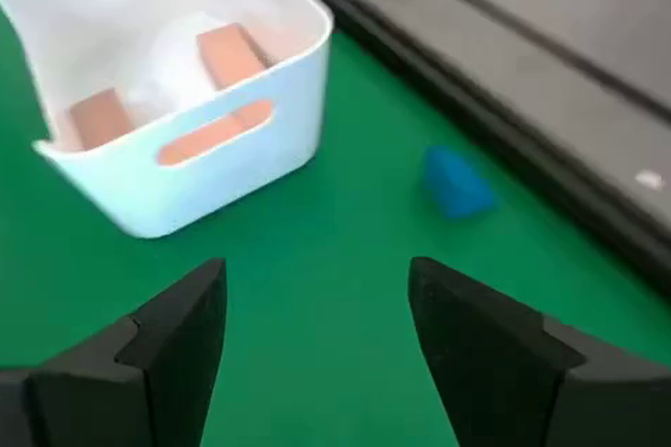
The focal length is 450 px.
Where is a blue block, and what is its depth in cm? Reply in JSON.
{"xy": [461, 193], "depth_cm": 21.9}
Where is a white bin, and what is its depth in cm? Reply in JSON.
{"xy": [92, 25], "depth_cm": 32.0}
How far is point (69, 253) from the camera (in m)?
0.239
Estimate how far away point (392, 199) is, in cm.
23.8
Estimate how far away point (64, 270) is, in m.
0.233
